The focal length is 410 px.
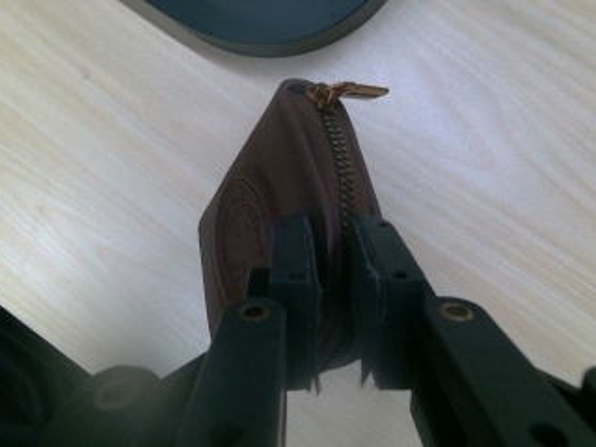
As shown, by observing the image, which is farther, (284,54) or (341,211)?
(284,54)

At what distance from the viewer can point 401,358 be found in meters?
0.080

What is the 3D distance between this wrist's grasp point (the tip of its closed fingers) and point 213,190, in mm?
126

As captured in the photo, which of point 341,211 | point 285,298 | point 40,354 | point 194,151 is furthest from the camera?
point 40,354

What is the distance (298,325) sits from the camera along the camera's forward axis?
0.079 meters

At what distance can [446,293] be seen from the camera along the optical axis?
221 mm

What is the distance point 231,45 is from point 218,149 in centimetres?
5.4

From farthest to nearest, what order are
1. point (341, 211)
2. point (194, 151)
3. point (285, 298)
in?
1. point (194, 151)
2. point (341, 211)
3. point (285, 298)

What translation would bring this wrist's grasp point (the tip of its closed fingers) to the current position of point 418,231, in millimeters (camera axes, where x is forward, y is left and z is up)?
(104, -56, 2)

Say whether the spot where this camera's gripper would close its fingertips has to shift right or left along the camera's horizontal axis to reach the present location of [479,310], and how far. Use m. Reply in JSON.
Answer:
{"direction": "right", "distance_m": 0.025}

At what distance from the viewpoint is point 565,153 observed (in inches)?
7.96

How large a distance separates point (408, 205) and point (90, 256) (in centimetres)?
18.5

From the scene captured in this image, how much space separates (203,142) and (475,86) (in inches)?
5.61

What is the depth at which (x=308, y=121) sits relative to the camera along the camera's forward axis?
13.4 centimetres

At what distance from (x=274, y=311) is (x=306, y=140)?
0.238ft

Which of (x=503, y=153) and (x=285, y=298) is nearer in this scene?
(x=285, y=298)

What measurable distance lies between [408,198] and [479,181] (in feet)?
0.120

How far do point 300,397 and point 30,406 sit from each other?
0.674 feet

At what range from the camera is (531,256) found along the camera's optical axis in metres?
0.213

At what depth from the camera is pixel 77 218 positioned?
235 millimetres

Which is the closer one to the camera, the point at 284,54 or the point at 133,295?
the point at 284,54

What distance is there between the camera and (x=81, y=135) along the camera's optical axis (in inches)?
8.89

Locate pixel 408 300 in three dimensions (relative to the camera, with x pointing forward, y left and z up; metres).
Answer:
(0.078, -0.021, -0.015)

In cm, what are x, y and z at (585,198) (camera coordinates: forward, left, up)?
(20.5, -14.6, 1.3)

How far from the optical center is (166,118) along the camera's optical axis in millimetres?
219

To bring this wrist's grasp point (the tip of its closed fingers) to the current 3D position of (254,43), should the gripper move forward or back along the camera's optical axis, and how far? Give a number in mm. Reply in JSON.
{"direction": "forward", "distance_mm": 69}

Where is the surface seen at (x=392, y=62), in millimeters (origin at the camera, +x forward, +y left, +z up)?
(203, -47, 81)
